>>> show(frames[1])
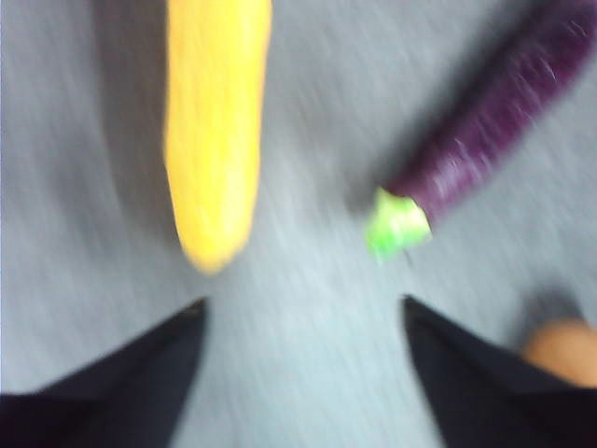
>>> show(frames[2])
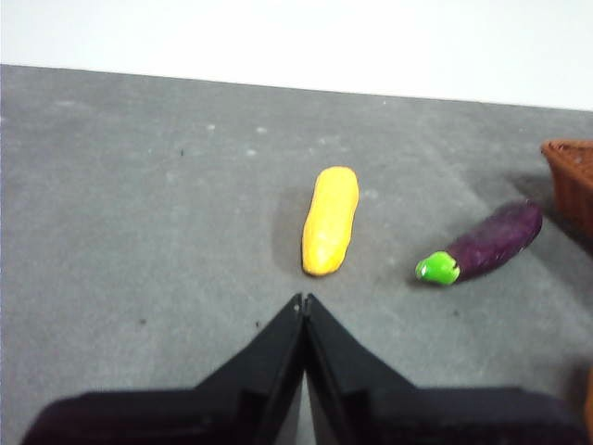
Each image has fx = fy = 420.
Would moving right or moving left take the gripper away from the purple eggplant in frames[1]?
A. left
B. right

A

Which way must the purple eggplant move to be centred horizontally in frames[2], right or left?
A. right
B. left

B

